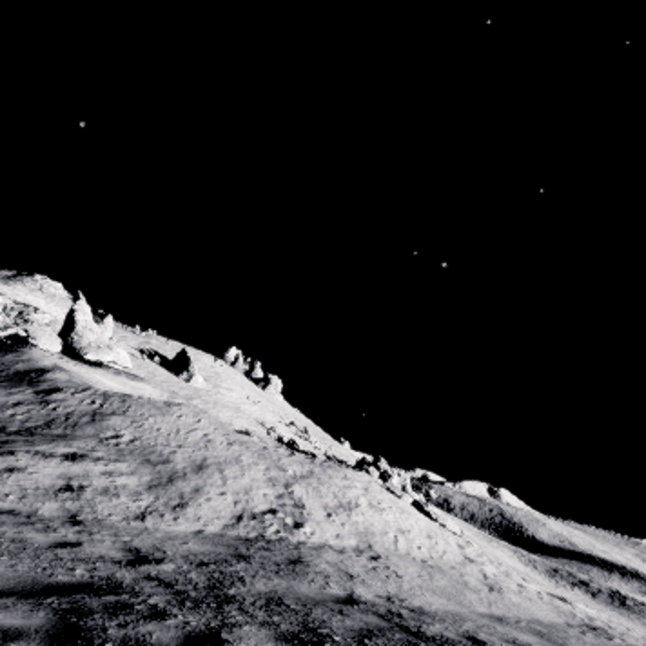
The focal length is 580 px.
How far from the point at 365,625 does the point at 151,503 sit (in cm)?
705

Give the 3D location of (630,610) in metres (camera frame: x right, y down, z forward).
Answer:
(33.88, 31.79, 58.68)

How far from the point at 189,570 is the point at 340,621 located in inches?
101

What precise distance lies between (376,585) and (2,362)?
17.4 metres

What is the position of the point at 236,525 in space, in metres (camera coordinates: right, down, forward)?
(-1.93, 4.61, 12.46)

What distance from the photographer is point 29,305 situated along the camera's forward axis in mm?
46183

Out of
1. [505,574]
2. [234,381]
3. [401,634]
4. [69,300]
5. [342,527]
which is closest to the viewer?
[401,634]

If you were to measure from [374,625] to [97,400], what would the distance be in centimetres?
1463

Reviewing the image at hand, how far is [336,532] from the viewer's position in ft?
47.3

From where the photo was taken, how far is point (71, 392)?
1868cm

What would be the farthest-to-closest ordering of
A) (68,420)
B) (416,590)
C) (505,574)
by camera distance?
1. (505,574)
2. (68,420)
3. (416,590)

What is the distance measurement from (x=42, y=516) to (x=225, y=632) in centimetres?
586

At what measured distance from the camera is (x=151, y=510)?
11683 mm

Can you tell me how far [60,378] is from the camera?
20169mm

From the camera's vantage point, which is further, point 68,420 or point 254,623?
point 68,420

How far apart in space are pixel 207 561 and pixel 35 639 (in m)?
4.86

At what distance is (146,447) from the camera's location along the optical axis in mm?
16117

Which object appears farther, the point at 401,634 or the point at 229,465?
the point at 229,465

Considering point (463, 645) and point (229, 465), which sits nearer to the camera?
point (463, 645)

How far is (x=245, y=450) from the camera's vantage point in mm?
19132

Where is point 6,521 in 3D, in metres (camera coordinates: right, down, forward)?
(-4.83, 3.08, 8.54)

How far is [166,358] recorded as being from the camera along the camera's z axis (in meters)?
58.4

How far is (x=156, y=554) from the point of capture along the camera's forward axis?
8.51 metres
